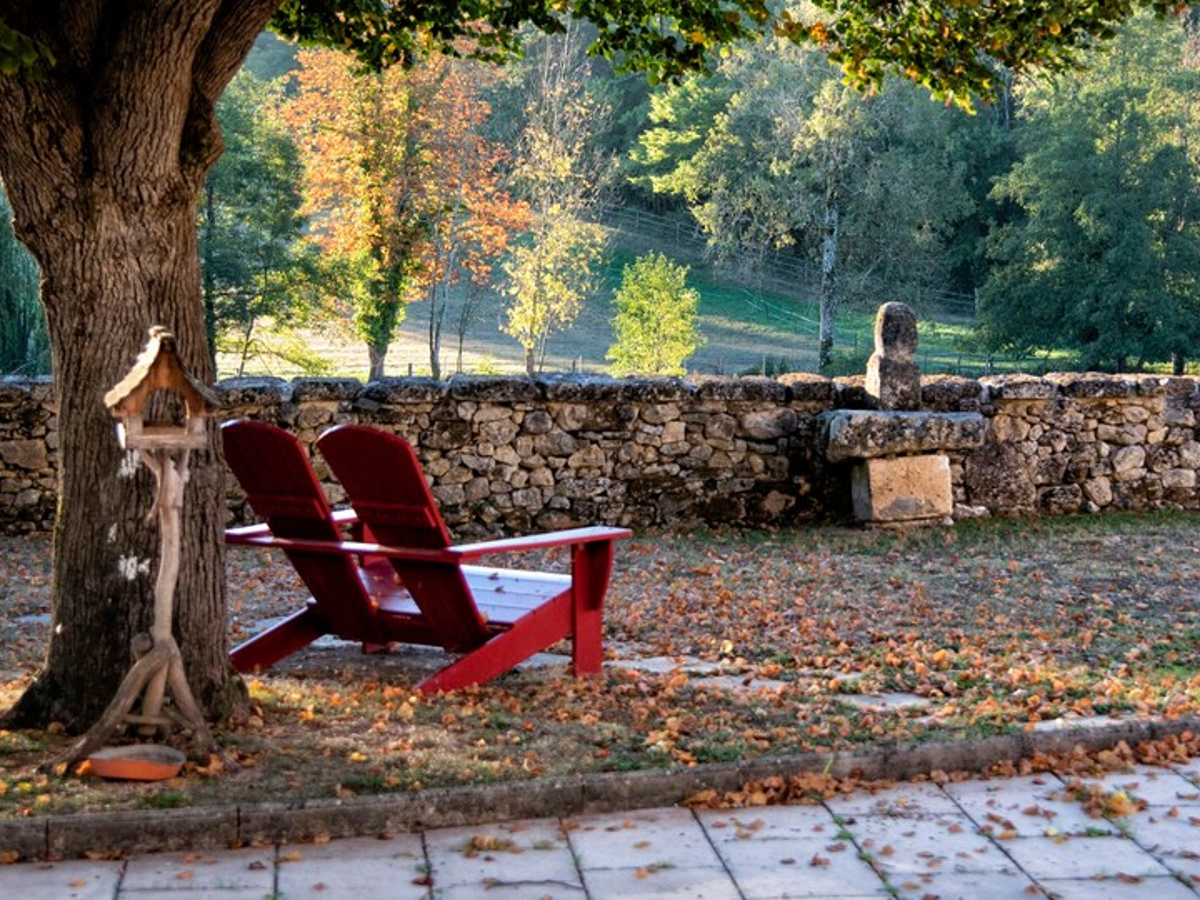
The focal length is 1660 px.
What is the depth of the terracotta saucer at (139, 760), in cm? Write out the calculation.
Endpoints: (83, 763), (185, 762)
Real size ≈ 30.4 cm
Size in pixels = sqrt((185 - 83)^2 + (763 - 762)^2) = 102 px
Distance from the camera = focal length * real size / size in pixels = 1660 * 30.4 / 102 = 494.7 cm
